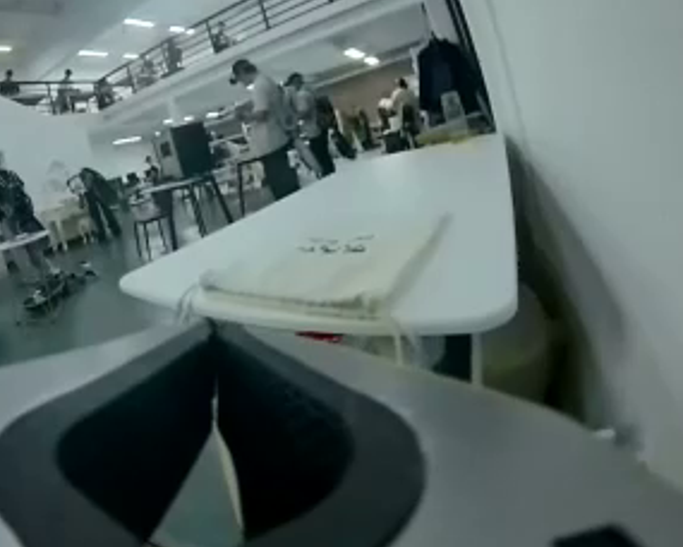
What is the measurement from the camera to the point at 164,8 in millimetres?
6355

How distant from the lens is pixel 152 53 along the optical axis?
22.379 ft

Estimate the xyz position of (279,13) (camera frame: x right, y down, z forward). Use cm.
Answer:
(-96.6, -511.1, 589.2)

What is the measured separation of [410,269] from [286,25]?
684.0cm

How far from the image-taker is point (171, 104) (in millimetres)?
7095

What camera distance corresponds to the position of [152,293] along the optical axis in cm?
54.8

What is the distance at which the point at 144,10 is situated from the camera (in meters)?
6.339

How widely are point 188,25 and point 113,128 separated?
3.345 metres

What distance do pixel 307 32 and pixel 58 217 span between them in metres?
5.834

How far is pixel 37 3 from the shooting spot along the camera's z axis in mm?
4877

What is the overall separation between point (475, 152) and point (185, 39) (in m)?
8.417

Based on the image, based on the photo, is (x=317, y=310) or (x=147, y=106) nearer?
(x=317, y=310)

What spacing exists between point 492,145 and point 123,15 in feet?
31.983

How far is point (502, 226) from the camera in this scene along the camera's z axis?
0.521 m

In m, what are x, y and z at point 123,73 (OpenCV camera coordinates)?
(-5.482, -4.960, 7.039)

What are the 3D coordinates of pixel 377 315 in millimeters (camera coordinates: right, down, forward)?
(37, 43, 400)

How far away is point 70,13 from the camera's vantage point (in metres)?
5.831

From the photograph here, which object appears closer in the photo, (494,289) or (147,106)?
(494,289)

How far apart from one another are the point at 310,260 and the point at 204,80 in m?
7.770

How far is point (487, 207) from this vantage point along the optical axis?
0.606m
